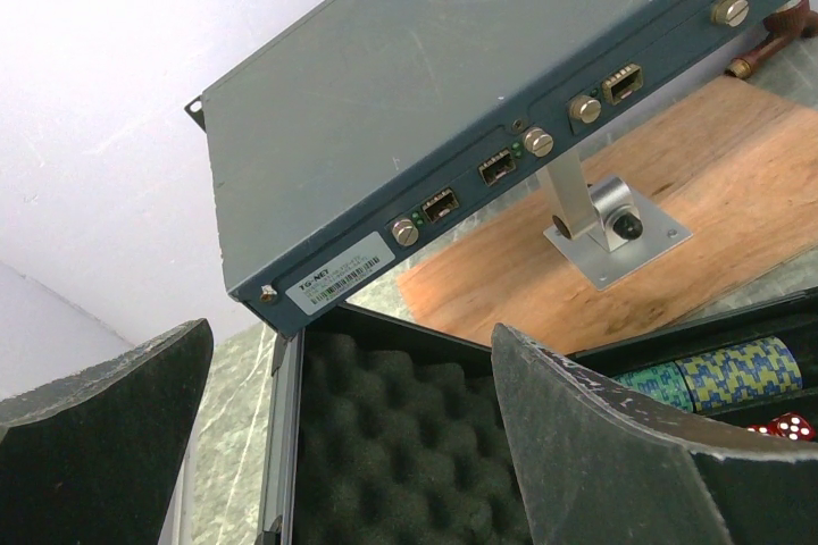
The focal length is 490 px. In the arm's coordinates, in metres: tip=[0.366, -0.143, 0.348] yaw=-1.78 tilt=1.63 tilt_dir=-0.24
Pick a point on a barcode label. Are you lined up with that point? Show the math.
Barcode label: at (344, 276)
Where the gripper would land if lowered straight down: below the picture
Gap right in the picture: about -0.026 m
Gap up in the picture: about 0.065 m
Picture right, in the arm's axes = (cos(yaw), sin(yaw)) = (cos(-1.78), sin(-1.78)) = (-0.208, -0.978)
Picture up, in the arm's axes = (-sin(yaw), cos(yaw)) = (0.978, -0.208)
Move = gap right * picture right + gap up * picture up = -0.026 * (-0.208, -0.978) + 0.065 * (0.978, -0.208) = (0.069, 0.012) m
New position = tip + move = (0.366, -0.143) + (0.069, 0.012) = (0.435, -0.131) m
Length of the move = sqrt(0.069^2 + 0.012^2) = 0.070 m
Lined up (within 0.02 m)? 0.070 >= 0.02, so no
